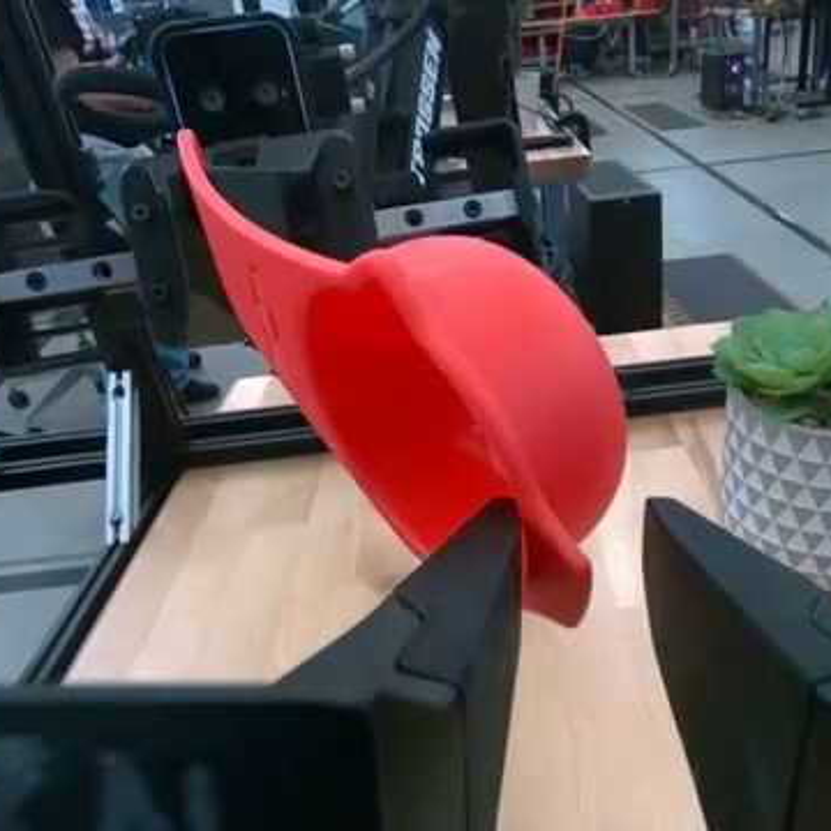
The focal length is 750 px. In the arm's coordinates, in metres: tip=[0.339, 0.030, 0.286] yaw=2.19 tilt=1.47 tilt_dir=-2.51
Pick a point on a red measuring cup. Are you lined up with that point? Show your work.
Red measuring cup: at (416, 382)
Spot straight below the gripper: (598, 560)
Error right in the image ~ -0.031 m
Error up in the image ~ 0.041 m
Image right, in the arm's axes = (cos(yaw), sin(yaw)) = (cos(2.19), sin(2.19)) = (-0.580, 0.814)
Image up, in the arm's axes = (-sin(yaw), cos(yaw)) = (-0.814, -0.580)
Move = error right * image right + error up * image up = -0.031 * (-0.580, 0.814) + 0.041 * (-0.814, -0.580) = (-0.015, -0.049) m
Target = tip + move = (0.339, 0.030) + (-0.015, -0.049) = (0.324, -0.019) m
Distance to move = sqrt((-0.015)**2 + (-0.049)**2) = 0.051 m
Lined up (within 0.02 m)? 0.051 >= 0.02, so no
